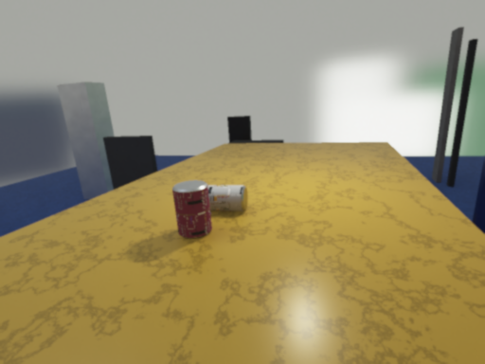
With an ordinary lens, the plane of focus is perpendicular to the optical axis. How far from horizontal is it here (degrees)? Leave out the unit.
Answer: 74
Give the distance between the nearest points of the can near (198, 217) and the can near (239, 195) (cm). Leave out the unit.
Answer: 6.0
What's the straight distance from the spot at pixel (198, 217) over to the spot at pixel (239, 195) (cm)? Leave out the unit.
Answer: 14.3
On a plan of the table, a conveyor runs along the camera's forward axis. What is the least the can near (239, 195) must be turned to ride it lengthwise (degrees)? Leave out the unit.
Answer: 77
